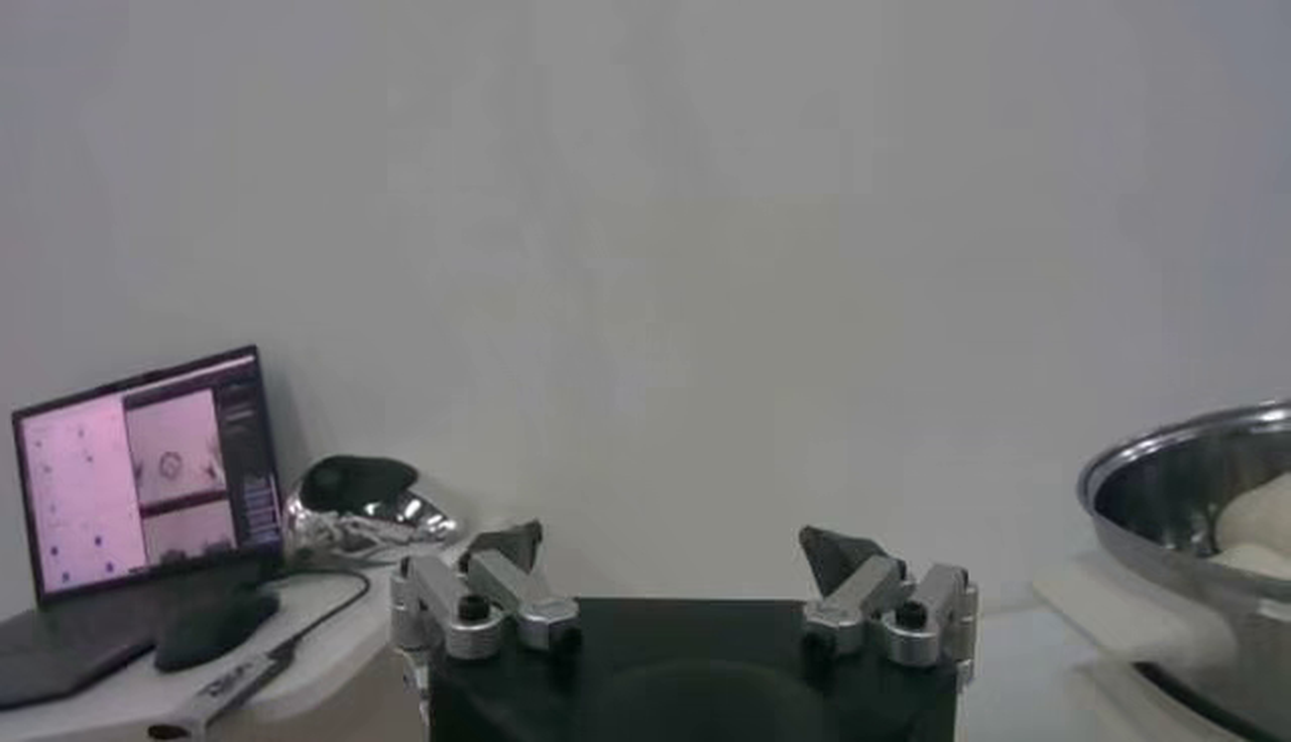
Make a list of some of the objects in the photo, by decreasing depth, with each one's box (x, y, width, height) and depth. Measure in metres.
1. black laptop: [0, 347, 282, 361], 0.767 m
2. black computer mouse: [155, 591, 125, 80], 0.498 m
3. silver metal bowl: [1077, 399, 214, 339], 0.400 m
4. beige round object: [1216, 474, 75, 85], 0.377 m

